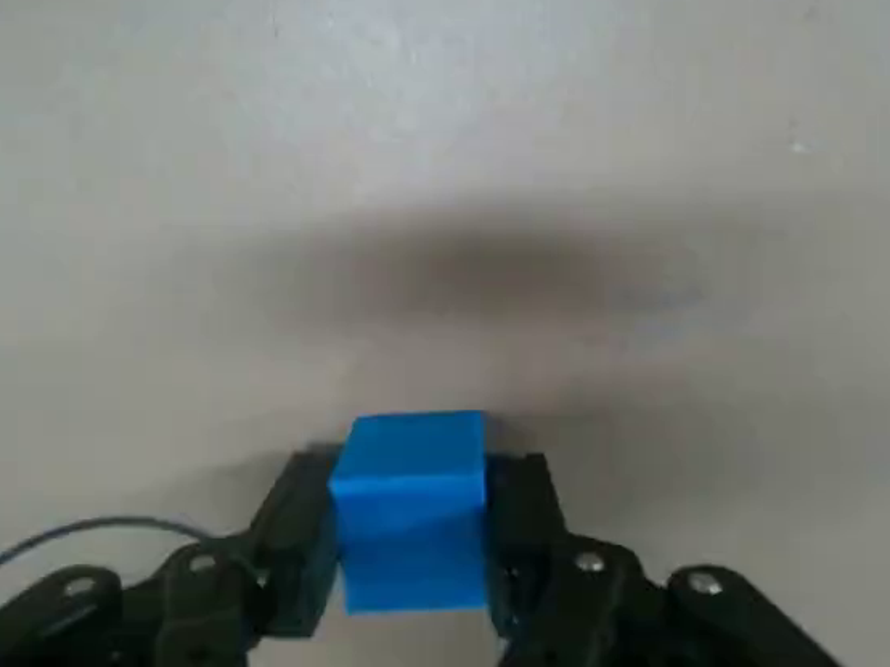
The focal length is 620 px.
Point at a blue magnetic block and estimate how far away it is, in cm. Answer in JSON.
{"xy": [412, 508], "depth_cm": 12.7}
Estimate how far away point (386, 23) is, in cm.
14.9
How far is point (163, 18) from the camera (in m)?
0.150
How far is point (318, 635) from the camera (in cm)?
18.2
